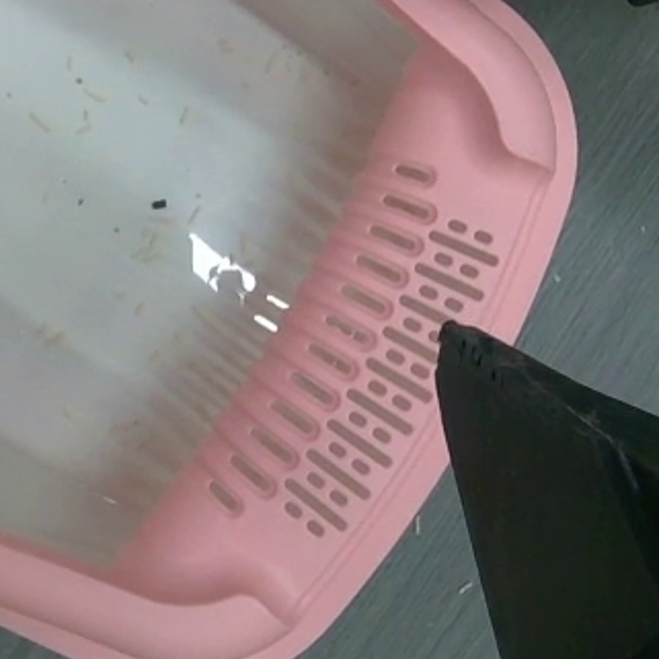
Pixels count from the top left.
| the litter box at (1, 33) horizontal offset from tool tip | left 9.7 cm |
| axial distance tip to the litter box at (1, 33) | 22.1 cm |
